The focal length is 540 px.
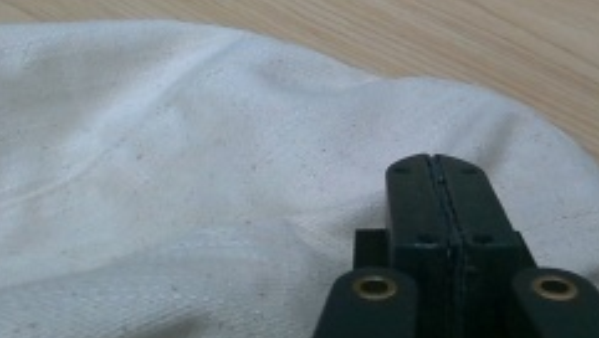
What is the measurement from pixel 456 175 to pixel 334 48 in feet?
0.336

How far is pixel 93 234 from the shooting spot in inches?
6.60

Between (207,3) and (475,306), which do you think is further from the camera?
(207,3)

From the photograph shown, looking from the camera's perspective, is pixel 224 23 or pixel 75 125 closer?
pixel 75 125

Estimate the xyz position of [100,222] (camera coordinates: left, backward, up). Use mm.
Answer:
(58, -170, -16)

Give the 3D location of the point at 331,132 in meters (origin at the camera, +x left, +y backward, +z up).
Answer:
(-0.010, -0.164, 0.011)

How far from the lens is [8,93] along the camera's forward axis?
0.186 meters

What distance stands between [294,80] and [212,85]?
2.6 cm

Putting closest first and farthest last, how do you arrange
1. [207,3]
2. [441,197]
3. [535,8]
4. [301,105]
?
1. [441,197]
2. [301,105]
3. [535,8]
4. [207,3]

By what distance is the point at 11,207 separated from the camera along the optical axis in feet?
0.580

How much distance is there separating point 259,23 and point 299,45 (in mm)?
19

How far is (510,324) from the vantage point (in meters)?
0.067

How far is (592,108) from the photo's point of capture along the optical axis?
16.7cm

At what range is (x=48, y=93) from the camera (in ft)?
0.612

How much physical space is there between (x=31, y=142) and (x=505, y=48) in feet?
0.526

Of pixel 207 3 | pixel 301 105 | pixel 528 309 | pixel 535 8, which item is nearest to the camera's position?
pixel 528 309

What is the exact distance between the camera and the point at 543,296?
0.065 meters

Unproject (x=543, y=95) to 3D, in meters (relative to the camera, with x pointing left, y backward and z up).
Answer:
(-0.082, -0.172, 0.025)

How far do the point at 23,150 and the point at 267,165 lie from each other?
78 millimetres

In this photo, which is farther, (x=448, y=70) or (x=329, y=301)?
(x=448, y=70)

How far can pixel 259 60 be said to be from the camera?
7.15 inches

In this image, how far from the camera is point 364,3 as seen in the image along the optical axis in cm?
20.4

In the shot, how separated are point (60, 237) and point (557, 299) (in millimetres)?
145
